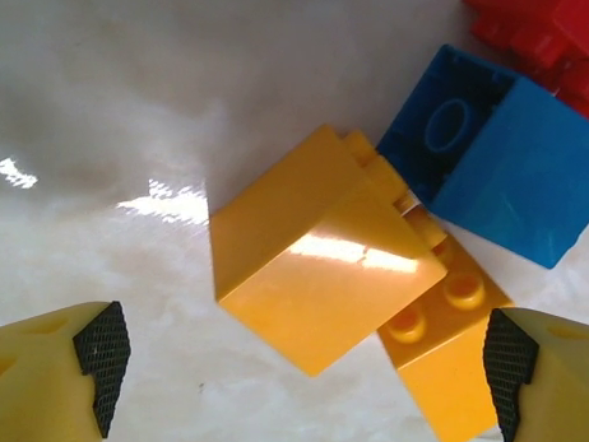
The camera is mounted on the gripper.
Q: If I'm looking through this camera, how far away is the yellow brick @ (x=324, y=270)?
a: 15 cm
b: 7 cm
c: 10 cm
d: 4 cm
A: c
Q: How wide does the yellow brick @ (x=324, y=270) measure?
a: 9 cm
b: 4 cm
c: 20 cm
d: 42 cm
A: b
